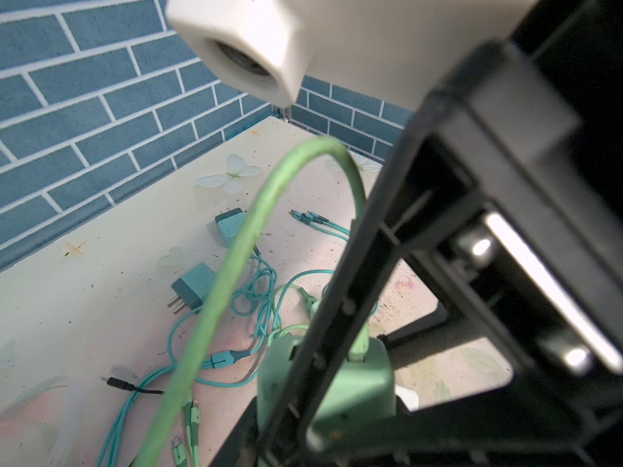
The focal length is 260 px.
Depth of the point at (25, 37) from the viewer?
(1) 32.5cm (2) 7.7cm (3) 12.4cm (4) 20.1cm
1
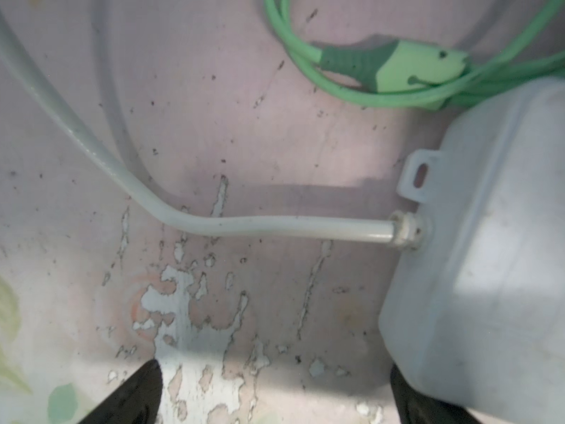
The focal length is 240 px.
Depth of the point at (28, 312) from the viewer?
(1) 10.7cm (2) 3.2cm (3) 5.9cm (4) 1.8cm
1
